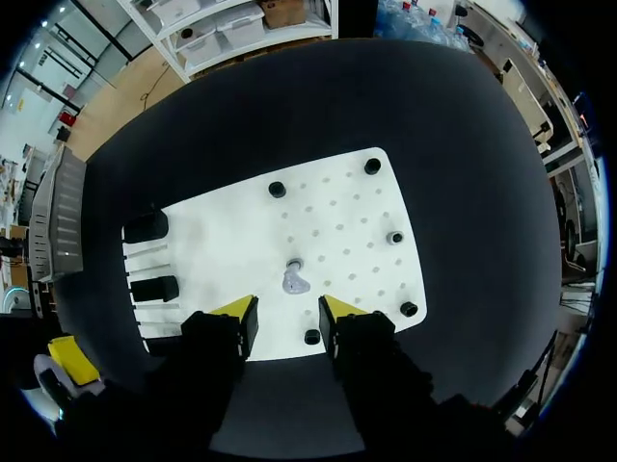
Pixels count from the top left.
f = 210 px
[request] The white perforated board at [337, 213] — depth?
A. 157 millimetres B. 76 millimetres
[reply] A. 157 millimetres
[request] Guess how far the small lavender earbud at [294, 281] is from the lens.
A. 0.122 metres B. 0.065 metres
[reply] A. 0.122 metres
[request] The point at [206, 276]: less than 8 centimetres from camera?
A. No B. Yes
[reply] A. No
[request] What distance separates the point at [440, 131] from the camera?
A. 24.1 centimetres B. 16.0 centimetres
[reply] B. 16.0 centimetres
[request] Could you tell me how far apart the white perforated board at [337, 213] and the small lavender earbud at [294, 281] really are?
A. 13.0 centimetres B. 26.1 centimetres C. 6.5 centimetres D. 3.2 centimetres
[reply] C. 6.5 centimetres
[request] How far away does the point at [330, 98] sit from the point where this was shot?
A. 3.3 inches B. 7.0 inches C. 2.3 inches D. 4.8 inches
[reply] B. 7.0 inches
